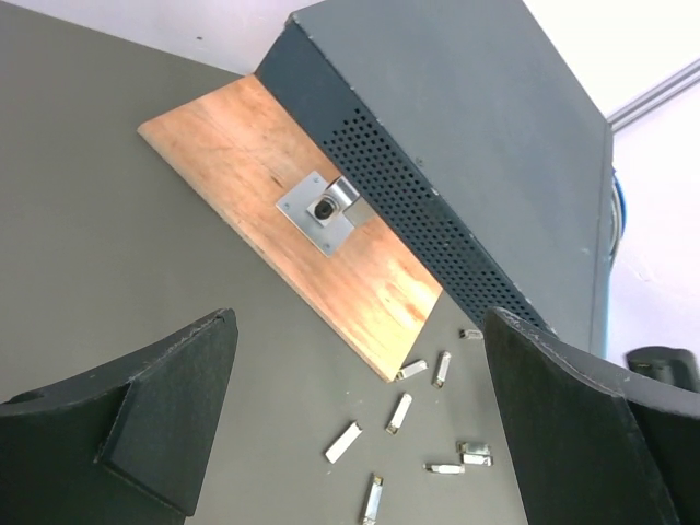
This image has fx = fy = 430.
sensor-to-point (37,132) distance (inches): 17.2
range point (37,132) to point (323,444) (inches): 17.7
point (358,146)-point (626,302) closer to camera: point (358,146)
